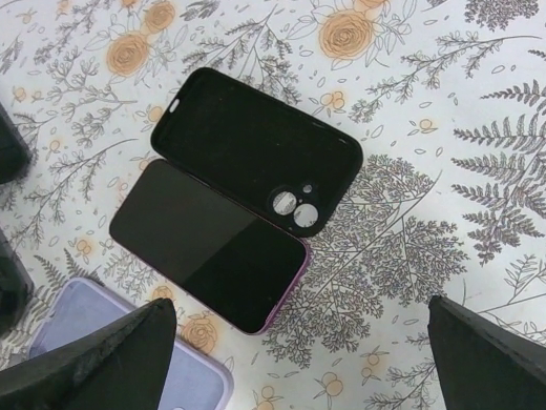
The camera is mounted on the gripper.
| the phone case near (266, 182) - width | 8 centimeters |
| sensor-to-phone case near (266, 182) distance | 31 centimeters |
